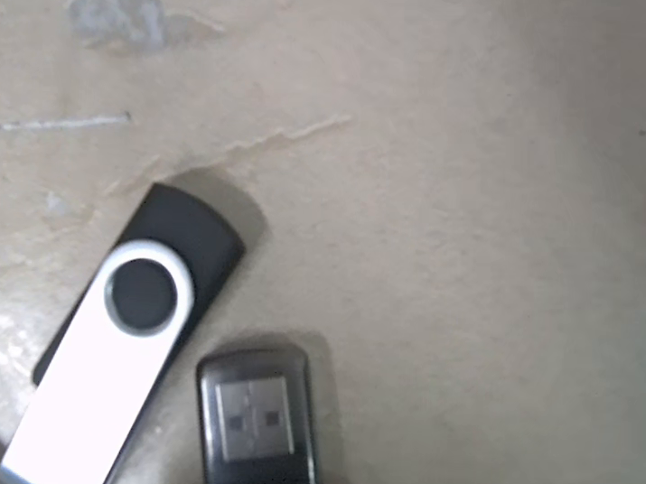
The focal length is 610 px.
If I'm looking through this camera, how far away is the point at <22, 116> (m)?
About 0.108 m
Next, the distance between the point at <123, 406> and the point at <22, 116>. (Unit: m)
About 0.053 m
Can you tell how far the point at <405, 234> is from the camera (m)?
About 0.110 m
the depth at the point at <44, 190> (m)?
About 0.108 m
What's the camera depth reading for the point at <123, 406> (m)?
About 0.098 m
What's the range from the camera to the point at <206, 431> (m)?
About 0.101 m
